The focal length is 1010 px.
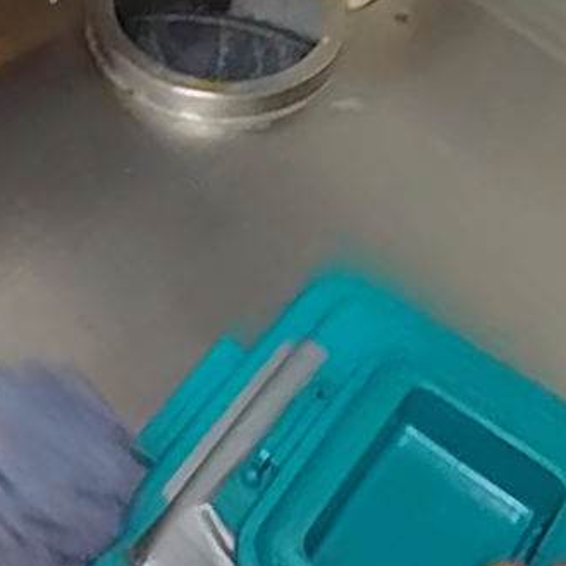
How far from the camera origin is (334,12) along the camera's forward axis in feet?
2.914

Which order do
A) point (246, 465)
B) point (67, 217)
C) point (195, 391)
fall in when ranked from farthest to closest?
point (67, 217), point (195, 391), point (246, 465)

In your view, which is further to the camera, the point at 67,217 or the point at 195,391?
the point at 67,217

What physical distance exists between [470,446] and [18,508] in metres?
0.269

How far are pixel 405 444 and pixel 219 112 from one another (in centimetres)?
32.3

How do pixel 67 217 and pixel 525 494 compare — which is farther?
pixel 67 217

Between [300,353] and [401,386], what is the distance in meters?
0.076

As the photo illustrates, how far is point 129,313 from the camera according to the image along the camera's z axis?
0.776 metres

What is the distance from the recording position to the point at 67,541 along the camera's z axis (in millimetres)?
532

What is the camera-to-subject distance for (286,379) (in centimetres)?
63.9

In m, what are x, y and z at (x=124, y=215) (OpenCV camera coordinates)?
(-0.123, -0.052, 0.774)

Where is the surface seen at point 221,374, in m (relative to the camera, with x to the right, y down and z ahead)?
(-0.041, 0.059, 0.665)

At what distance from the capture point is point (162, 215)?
0.782 m

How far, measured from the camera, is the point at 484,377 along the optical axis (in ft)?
2.159

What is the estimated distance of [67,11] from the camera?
0.856 metres

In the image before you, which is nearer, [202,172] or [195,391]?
[195,391]

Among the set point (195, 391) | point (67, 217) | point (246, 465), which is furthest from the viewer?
point (67, 217)

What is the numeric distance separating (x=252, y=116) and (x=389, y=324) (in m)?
0.232

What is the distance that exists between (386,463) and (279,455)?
7.0 cm

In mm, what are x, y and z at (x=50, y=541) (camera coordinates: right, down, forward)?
(-119, 131, 524)

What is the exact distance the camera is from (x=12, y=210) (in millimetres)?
744

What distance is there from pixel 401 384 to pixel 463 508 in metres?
0.078

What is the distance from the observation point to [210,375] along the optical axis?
0.667m
